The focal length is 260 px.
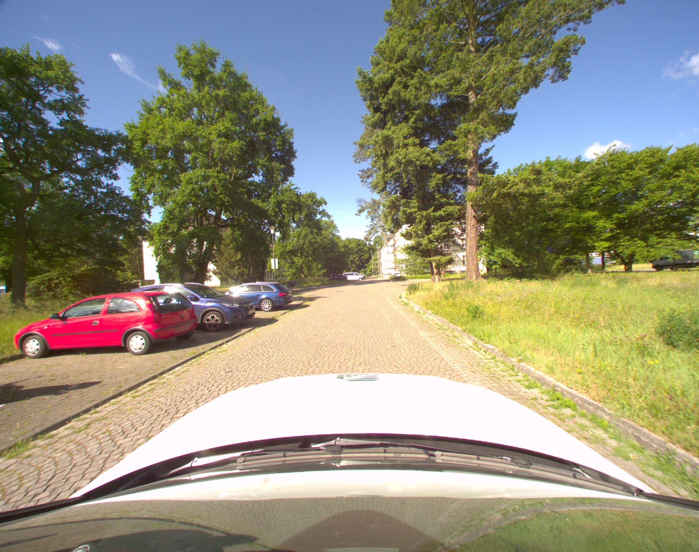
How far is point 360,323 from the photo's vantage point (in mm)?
8266

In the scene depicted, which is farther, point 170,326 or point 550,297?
point 550,297

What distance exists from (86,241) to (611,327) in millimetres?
32724

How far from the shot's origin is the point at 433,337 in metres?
6.28

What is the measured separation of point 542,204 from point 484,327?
15.7m

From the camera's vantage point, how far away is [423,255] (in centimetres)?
2174

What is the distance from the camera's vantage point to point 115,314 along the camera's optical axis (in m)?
6.23

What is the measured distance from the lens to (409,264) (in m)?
49.8

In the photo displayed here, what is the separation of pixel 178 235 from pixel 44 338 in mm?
29182

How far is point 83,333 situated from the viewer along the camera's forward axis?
6046mm

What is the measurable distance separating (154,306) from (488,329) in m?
7.90

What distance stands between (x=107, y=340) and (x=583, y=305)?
11547 mm

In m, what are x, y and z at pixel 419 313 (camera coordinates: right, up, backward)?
(2.54, -1.51, -10.19)

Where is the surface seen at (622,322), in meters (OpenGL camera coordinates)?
(5.48, -0.96, -5.34)

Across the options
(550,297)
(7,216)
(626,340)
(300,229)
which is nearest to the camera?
(626,340)

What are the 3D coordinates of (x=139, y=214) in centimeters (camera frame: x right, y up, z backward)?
(-1581, 431, -1920)

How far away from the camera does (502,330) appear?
5560 millimetres

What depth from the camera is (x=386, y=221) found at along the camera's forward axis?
22525mm

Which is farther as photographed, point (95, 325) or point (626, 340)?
point (95, 325)

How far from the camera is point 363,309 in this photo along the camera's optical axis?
453 inches

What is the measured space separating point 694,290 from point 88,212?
31606mm

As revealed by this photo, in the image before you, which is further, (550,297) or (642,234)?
(642,234)

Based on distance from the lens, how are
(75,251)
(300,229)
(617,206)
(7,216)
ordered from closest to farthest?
(7,216) < (75,251) < (617,206) < (300,229)
